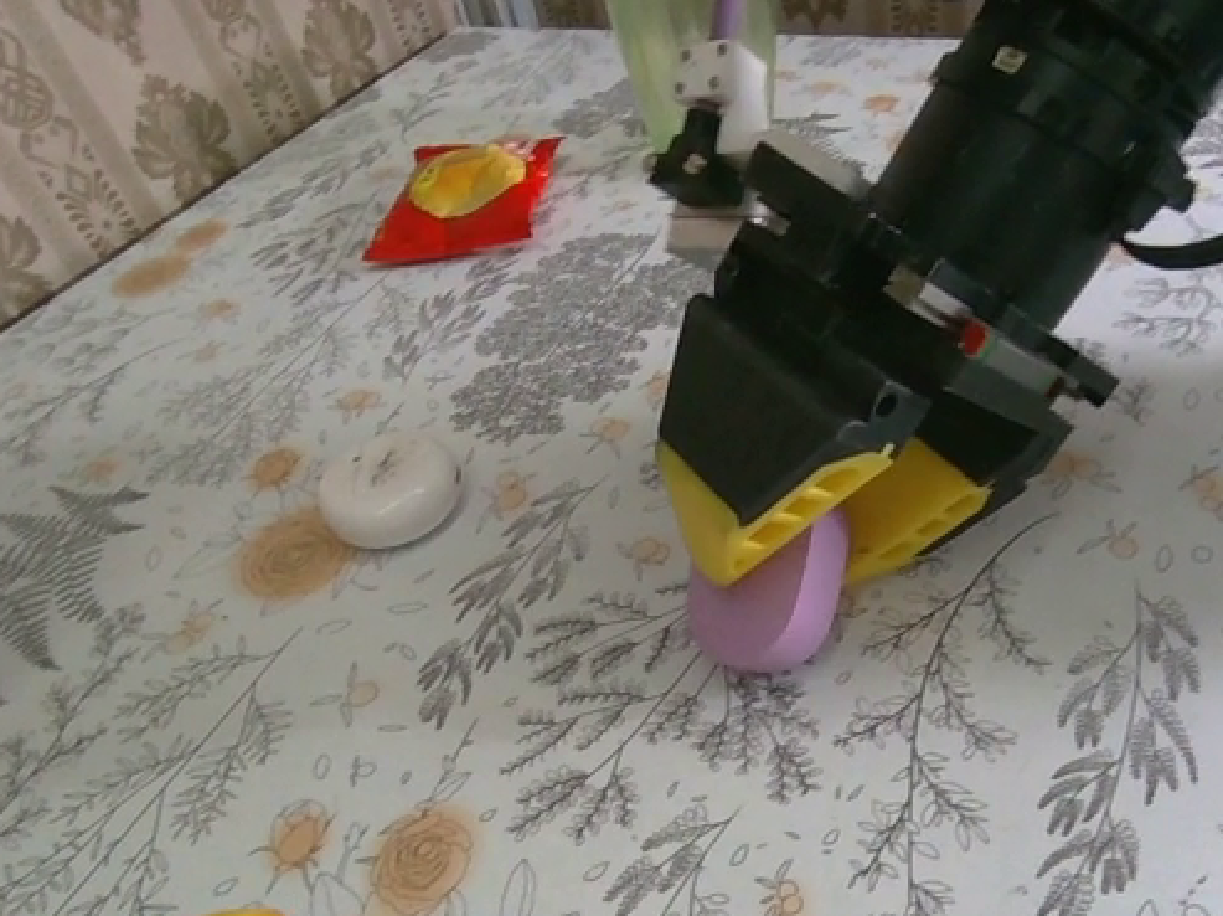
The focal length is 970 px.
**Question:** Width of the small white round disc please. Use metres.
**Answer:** around 0.047 meters

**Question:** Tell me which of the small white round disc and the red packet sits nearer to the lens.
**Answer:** the small white round disc

